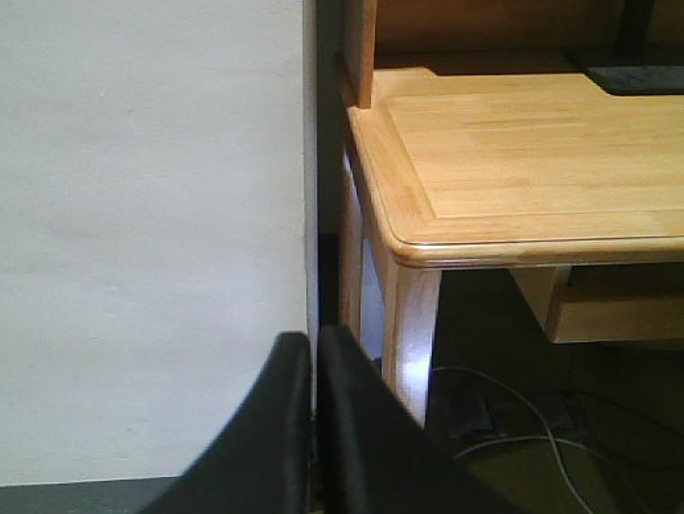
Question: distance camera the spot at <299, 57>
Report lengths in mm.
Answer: 711 mm

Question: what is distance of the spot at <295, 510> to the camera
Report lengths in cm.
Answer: 6.8 cm

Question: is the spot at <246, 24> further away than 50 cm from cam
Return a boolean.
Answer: true

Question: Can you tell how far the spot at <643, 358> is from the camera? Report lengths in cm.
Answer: 148.0 cm

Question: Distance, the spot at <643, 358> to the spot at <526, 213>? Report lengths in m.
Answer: 1.075 m

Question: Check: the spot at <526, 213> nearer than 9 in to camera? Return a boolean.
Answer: false

